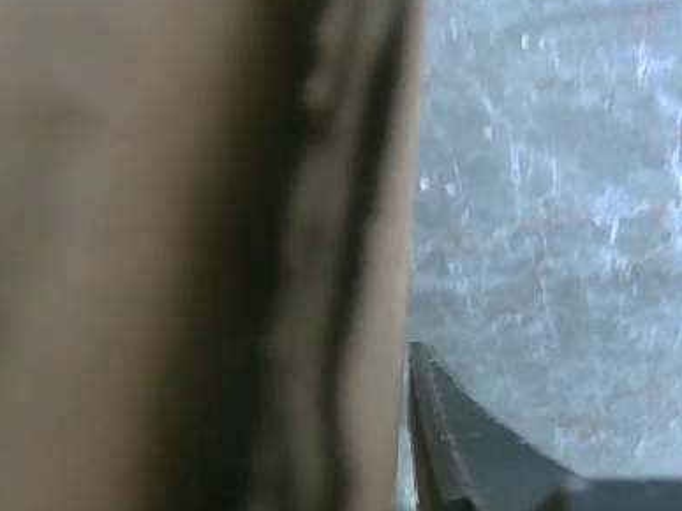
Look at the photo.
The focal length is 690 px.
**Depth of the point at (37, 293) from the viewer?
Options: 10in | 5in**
10in

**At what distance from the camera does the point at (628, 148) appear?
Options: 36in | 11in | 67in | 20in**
11in

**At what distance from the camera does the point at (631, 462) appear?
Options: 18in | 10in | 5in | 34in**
10in

